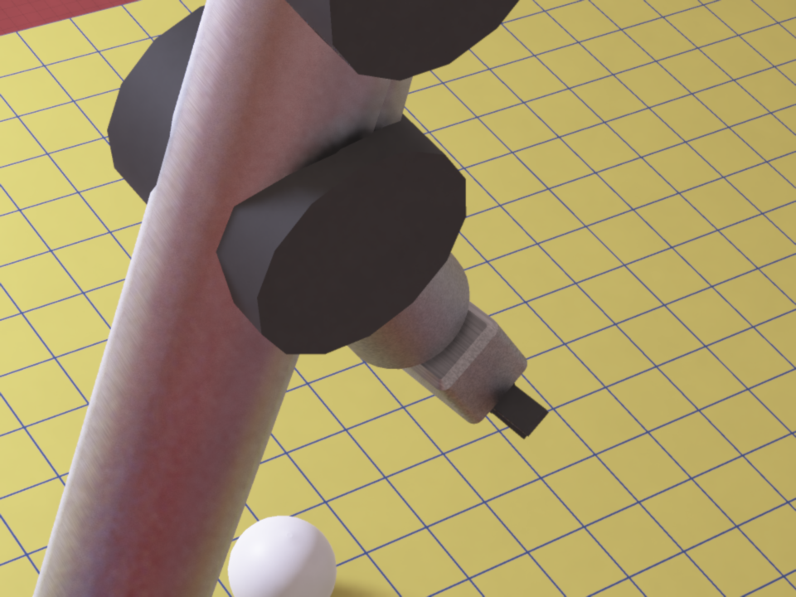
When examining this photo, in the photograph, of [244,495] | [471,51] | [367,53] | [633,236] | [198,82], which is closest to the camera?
[367,53]

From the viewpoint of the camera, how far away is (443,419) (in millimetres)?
1597

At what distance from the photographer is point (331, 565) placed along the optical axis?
4.612 feet

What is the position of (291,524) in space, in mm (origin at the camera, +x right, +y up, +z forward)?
(-70, -149, 1405)

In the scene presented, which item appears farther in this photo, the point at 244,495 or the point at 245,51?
the point at 244,495

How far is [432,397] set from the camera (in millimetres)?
1611

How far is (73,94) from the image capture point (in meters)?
1.803

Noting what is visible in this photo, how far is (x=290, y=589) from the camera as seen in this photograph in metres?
1.386

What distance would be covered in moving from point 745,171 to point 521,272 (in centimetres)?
26.8

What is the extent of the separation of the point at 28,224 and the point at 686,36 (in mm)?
683

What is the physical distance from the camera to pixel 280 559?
1.386 meters

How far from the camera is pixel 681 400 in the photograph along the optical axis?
1653mm

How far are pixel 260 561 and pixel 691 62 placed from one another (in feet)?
2.626

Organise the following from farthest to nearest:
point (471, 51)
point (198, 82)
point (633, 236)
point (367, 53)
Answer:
point (471, 51) > point (633, 236) > point (198, 82) > point (367, 53)

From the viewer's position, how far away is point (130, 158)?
900 mm

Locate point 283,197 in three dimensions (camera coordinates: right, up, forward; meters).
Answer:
(-0.045, 0.040, 0.839)

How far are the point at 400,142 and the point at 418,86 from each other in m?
1.047

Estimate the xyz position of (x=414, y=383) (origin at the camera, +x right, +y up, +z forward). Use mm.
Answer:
(12, -64, 1619)

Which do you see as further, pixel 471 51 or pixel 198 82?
pixel 471 51

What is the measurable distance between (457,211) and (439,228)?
10 mm

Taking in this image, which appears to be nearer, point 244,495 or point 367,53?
point 367,53

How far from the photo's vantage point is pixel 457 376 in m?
1.007

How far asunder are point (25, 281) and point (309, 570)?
0.382 meters
